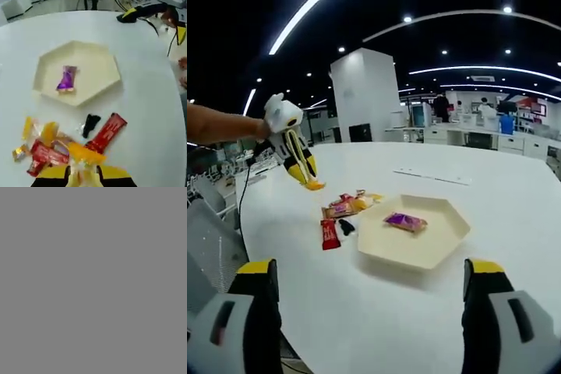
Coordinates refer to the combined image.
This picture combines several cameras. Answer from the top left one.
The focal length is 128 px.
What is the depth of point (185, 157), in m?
0.198
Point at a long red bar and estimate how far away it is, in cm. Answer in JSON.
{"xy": [106, 133], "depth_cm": 23.2}
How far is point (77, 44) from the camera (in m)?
0.340
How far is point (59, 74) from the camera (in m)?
0.319
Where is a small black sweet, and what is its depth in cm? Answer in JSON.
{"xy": [91, 124], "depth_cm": 25.0}
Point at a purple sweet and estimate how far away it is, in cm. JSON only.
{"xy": [66, 78], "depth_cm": 28.2}
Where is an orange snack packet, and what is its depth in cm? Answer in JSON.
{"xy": [84, 155], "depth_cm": 14.0}
